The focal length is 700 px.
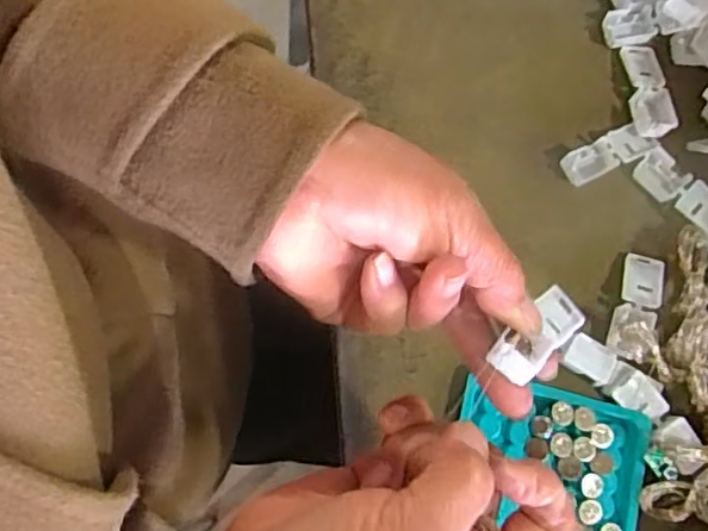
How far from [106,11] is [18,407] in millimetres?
127

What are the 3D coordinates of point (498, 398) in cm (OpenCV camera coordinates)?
(5.3, 4.9, 25.6)

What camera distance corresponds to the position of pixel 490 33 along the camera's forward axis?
1.264ft

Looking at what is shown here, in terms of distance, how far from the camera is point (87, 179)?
24.2 cm

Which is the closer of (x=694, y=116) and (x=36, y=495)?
(x=36, y=495)

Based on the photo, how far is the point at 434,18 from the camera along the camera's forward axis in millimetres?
383

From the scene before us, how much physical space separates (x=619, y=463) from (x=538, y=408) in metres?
0.05

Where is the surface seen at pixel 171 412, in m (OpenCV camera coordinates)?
(-0.098, 0.079, 0.375)

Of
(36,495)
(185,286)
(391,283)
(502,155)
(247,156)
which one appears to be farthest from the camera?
(185,286)

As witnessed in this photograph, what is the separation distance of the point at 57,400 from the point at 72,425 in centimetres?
1.0

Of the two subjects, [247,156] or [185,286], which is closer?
[247,156]

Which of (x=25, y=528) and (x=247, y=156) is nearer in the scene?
(x=25, y=528)

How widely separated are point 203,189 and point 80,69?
0.179ft

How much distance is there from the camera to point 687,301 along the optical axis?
36.1 centimetres

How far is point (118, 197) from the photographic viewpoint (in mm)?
242

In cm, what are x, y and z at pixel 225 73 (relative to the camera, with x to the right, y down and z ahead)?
(-4.2, -6.3, 23.0)

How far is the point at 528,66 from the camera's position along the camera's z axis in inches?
15.18

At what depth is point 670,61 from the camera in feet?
1.29

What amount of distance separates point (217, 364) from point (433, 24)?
24.9 cm

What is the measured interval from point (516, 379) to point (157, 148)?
5.86 inches

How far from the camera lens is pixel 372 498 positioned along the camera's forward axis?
0.746 ft

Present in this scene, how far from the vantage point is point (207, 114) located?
0.751 ft

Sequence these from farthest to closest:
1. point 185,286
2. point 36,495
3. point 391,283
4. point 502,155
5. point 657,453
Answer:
point 185,286 → point 502,155 → point 657,453 → point 391,283 → point 36,495
